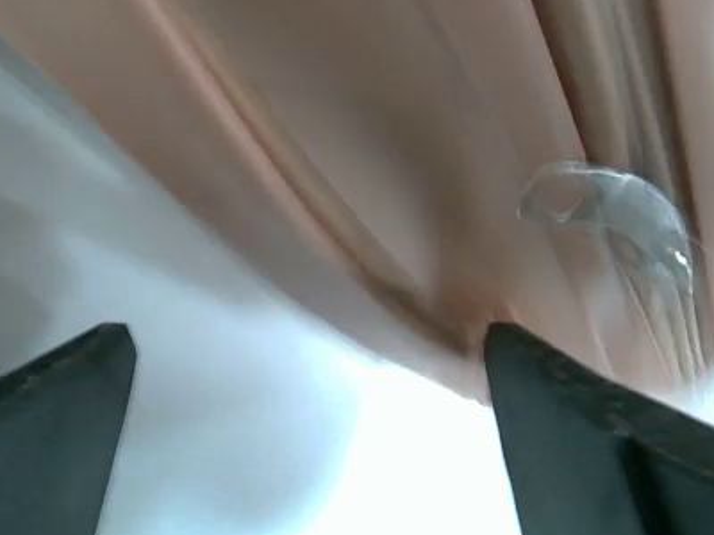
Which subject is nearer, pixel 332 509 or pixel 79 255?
pixel 79 255

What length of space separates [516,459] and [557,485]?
0.074ft

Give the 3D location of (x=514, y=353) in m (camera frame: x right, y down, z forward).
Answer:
(0.029, 0.016, 0.128)

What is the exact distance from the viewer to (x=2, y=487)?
91 millimetres

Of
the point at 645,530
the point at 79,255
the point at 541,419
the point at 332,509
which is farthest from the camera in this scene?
the point at 332,509

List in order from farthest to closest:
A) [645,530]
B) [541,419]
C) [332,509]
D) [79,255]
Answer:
[332,509] → [79,255] → [541,419] → [645,530]

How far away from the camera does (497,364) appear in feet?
0.47

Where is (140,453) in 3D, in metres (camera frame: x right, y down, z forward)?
(-0.054, 0.046, 0.171)

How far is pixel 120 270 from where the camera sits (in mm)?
167

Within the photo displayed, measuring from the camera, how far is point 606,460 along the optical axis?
8.7 centimetres

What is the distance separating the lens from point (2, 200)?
14.2cm

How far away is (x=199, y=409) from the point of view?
0.19m

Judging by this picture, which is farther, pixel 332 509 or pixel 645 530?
pixel 332 509

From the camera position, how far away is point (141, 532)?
17.1cm

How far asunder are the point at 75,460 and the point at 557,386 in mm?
80

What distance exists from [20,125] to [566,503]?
0.13m

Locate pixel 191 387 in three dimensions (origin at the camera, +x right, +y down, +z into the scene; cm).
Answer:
(-4.5, 3.2, 18.7)

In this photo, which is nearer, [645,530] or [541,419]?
[645,530]

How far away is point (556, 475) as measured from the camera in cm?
10.6

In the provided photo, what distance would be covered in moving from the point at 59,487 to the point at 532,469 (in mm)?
77

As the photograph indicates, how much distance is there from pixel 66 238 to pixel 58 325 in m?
0.02

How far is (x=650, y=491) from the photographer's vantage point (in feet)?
0.25
